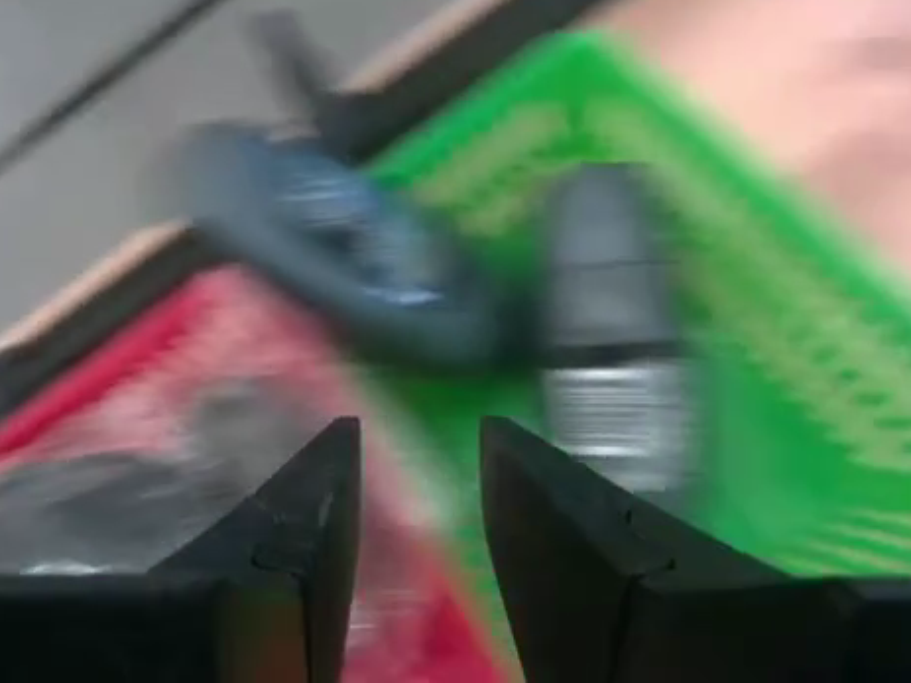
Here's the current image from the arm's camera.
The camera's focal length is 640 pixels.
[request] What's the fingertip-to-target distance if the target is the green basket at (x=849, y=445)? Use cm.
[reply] Roughly 12.3cm.
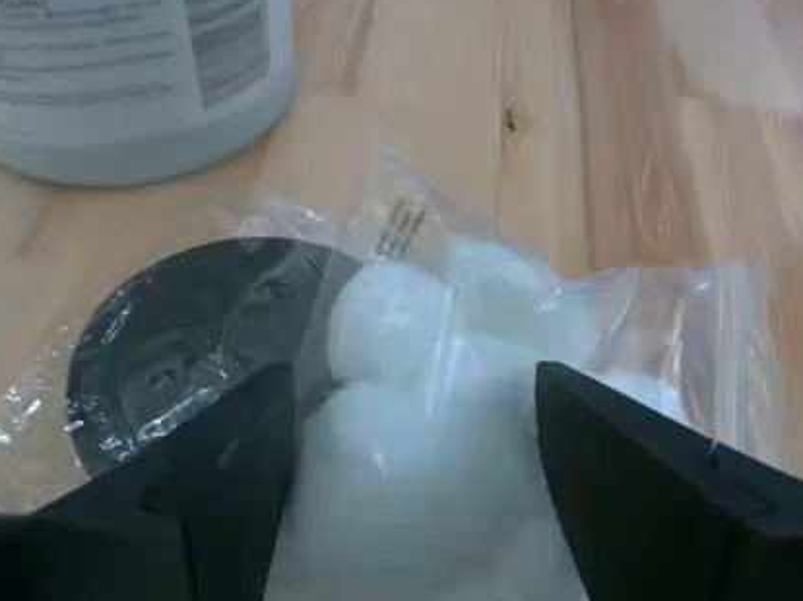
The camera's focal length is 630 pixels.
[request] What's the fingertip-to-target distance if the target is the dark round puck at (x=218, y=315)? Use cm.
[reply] Roughly 6.1cm.
